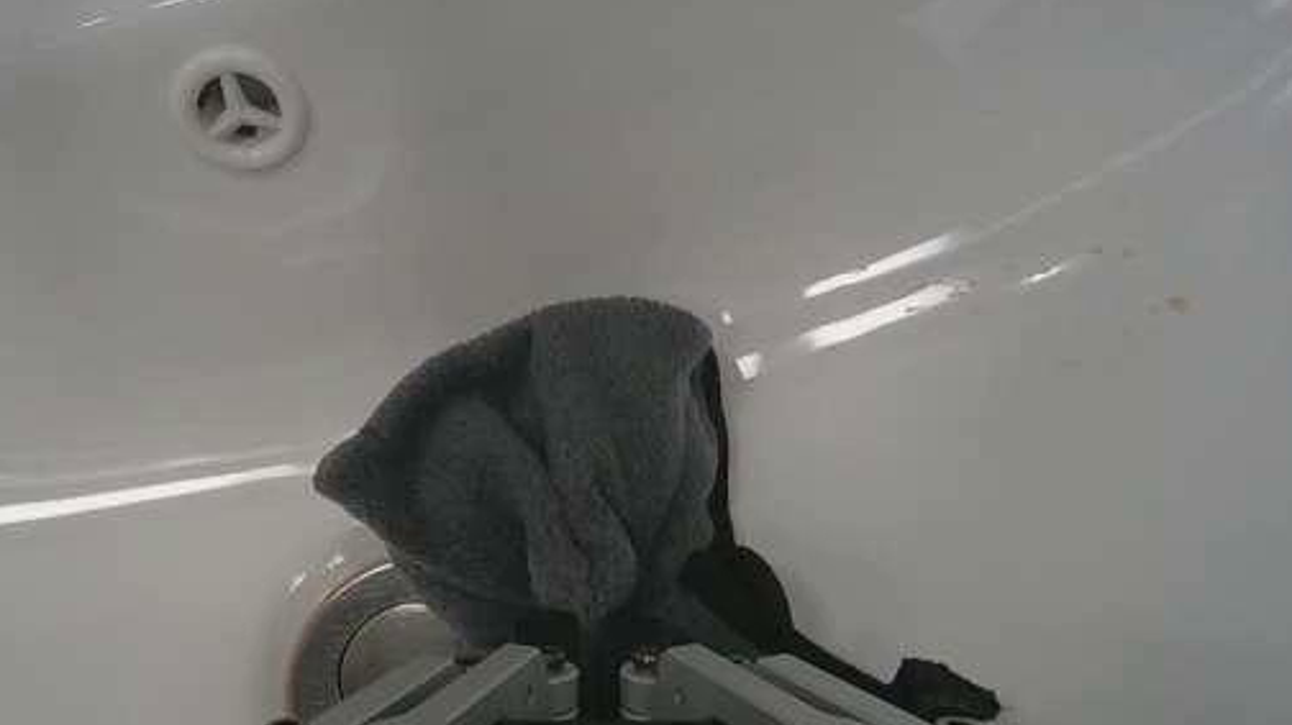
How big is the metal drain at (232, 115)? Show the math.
Actual size: about 2.6 cm
Edge pixels: (197, 151), (278, 69)
Apparent size = sqrt((278 - 197)^2 + (151 - 69)^2) = 115 px
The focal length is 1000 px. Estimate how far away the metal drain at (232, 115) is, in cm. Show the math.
Distance from the camera = focal length * actual size / apparent size = 1000 * 2.6 / 115 = 22.6 cm
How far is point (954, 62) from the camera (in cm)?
19.7
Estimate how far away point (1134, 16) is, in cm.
18.5
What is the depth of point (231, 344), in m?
0.25
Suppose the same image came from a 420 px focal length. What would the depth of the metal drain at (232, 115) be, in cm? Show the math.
Distance from the camera = focal length * actual size / apparent size = 420 * 2.6 / 115 = 9.5 cm
